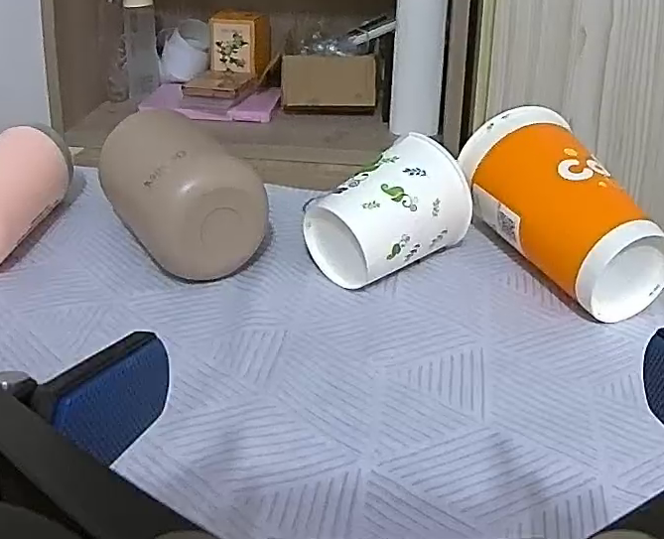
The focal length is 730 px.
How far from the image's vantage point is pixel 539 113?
0.457m

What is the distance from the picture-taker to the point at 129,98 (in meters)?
0.964

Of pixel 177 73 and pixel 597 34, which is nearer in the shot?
pixel 597 34

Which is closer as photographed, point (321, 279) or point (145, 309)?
point (145, 309)

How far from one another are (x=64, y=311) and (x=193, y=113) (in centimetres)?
55.0

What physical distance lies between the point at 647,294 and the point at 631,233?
5.0cm

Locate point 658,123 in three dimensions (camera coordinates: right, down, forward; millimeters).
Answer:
(331, -143, 690)

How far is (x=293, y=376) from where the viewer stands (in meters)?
0.352

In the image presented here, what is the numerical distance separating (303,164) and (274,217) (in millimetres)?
331

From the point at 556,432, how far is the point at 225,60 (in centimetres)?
78.3

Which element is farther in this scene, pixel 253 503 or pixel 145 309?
pixel 145 309

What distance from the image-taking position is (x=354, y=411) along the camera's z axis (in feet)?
1.090

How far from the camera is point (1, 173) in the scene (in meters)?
0.417

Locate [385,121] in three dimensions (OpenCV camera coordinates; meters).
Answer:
(0.065, -0.181, 0.897)

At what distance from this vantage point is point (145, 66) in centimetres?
96.2

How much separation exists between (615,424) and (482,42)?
0.466 m

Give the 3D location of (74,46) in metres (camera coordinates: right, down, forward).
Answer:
(-0.322, -0.265, 0.847)

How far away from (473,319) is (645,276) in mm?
100

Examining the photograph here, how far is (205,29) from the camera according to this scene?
1.006m

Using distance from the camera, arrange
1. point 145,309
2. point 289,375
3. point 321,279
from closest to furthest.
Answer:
point 289,375 → point 145,309 → point 321,279

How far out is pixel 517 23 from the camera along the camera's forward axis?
0.663 m

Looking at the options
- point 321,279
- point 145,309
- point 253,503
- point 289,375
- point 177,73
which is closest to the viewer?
point 253,503

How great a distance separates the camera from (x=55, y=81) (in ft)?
2.725
